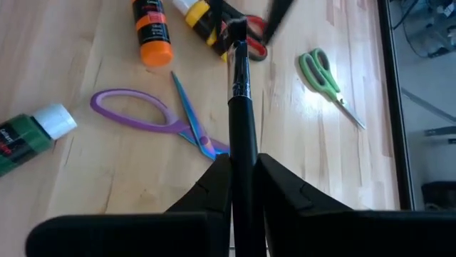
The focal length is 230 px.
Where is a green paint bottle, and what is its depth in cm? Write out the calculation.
Position in the image: (29, 132)
Endpoints: (18, 115), (40, 153)
Apparent span = sqrt((40 - 18)^2 + (153 - 115)^2) = 44 px
True span ≈ 3.2 cm
Depth = focal length * true span / apparent span = 230 * 3.2 / 44 = 16.7 cm
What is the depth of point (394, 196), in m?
0.47
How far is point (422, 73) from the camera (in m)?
2.79
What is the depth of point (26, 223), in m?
0.19
